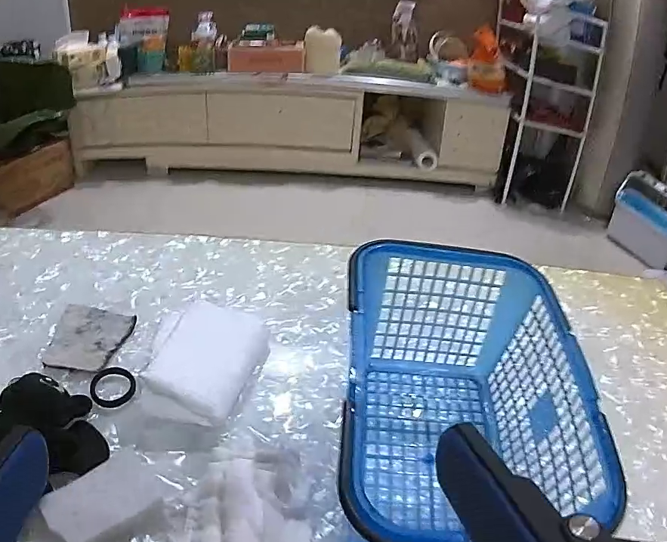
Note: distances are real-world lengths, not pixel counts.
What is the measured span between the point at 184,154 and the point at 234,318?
1347mm

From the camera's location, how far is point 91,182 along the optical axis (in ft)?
5.171

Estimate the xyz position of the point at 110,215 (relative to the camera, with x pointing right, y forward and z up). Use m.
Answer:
(-0.732, 1.406, 0.192)

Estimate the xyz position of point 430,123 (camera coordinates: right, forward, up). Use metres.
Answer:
(0.397, 1.735, 0.572)

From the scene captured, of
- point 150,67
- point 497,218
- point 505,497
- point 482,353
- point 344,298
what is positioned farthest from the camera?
point 497,218

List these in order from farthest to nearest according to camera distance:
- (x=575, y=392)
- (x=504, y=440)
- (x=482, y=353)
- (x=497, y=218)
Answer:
1. (x=497, y=218)
2. (x=482, y=353)
3. (x=504, y=440)
4. (x=575, y=392)

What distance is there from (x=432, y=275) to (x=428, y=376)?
107mm

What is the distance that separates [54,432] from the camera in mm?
302

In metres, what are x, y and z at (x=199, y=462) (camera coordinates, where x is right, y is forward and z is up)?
(-0.103, 0.337, -0.153)

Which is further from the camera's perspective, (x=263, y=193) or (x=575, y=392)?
(x=263, y=193)

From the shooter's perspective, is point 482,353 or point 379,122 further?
point 379,122

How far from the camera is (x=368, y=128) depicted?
1.740m

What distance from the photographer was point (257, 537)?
27.4cm

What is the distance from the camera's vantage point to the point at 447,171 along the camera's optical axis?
1.720 m

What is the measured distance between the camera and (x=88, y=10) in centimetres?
152.8

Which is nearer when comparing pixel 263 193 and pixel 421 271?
pixel 421 271

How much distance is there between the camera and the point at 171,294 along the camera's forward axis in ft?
1.633

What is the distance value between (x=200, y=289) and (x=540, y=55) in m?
1.497

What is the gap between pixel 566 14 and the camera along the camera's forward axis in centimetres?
130.6

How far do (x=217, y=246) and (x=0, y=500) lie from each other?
1.745 feet

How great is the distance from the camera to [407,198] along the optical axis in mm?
1667

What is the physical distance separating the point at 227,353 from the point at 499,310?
0.248 meters

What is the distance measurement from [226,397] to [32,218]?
1.406 m
